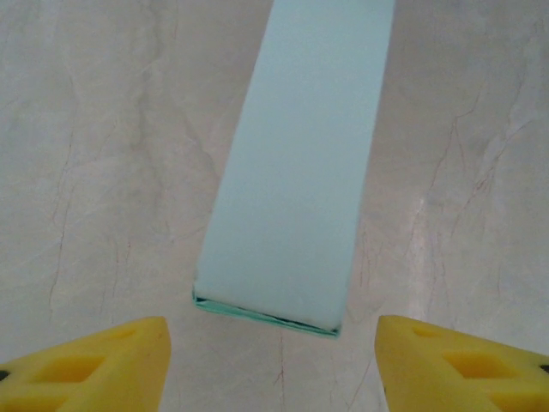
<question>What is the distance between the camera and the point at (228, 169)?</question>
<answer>3.8 in</answer>
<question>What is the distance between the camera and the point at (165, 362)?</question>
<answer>3.6 in</answer>
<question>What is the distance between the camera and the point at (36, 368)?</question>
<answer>2.5 in</answer>
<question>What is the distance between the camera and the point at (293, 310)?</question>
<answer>3.3 in</answer>
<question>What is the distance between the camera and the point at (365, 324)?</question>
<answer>7.4 in</answer>
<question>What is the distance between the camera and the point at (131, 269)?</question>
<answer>7.2 in</answer>
